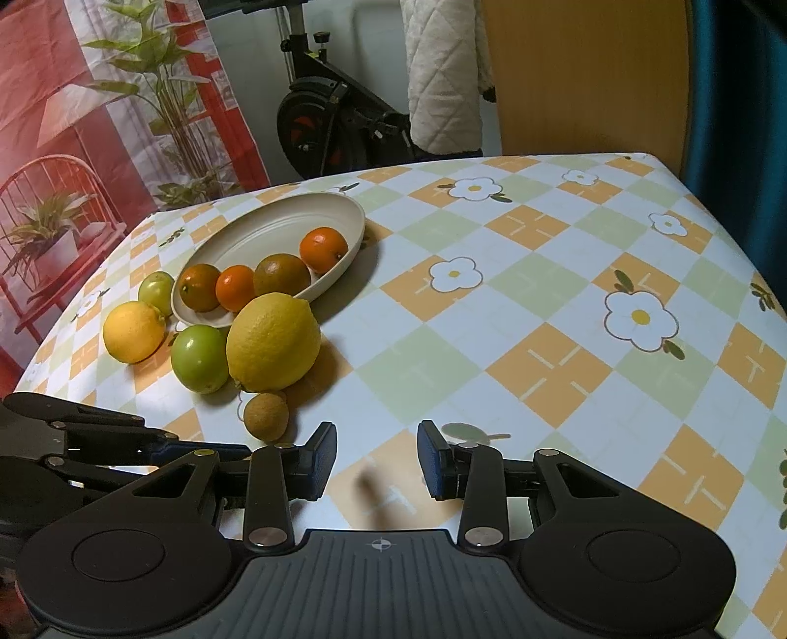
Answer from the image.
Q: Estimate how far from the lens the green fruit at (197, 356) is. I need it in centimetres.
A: 22.9
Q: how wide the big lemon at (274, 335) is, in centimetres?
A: 5.9
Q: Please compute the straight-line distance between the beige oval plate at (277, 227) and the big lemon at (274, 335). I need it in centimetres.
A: 22.2
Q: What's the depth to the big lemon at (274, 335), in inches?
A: 8.0
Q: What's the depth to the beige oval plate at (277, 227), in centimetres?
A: 38.1
